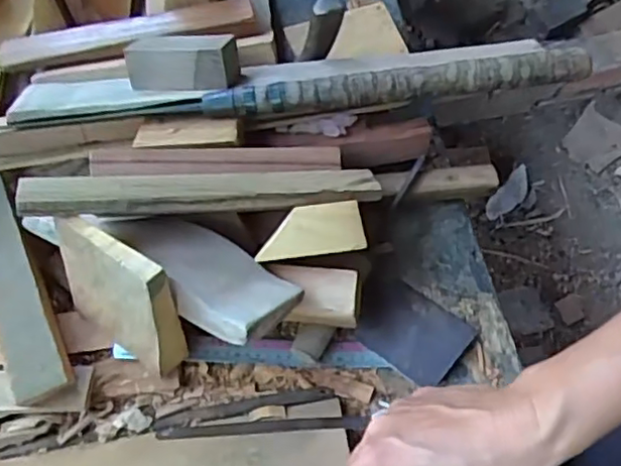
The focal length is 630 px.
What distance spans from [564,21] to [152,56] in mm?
1370

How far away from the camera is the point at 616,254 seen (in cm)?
137.0

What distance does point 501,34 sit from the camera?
5.597 feet

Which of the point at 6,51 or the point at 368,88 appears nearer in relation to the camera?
the point at 368,88

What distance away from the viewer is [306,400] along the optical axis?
0.59 meters

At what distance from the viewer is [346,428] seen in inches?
21.49

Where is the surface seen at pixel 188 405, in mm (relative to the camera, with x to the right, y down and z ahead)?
(-115, 162, 594)

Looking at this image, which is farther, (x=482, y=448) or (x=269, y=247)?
(x=269, y=247)

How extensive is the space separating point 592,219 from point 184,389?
1.12 m

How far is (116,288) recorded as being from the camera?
0.53m

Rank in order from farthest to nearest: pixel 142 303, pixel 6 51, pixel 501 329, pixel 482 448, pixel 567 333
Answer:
pixel 567 333 → pixel 6 51 → pixel 501 329 → pixel 142 303 → pixel 482 448

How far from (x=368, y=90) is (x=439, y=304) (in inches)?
8.97

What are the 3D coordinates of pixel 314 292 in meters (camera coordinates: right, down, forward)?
(0.003, 0.054, 0.579)

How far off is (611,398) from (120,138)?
537 millimetres

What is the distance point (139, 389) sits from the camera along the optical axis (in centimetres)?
59.6

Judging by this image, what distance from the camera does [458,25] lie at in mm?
1669

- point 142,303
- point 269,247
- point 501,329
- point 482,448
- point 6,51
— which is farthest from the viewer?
point 6,51

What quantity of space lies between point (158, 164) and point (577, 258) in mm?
1064

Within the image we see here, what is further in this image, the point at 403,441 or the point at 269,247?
the point at 269,247

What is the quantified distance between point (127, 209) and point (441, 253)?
331mm

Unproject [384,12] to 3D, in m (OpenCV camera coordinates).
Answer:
(0.095, -0.284, 0.817)

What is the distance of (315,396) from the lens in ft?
1.96

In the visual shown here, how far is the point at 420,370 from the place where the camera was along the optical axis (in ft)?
1.99
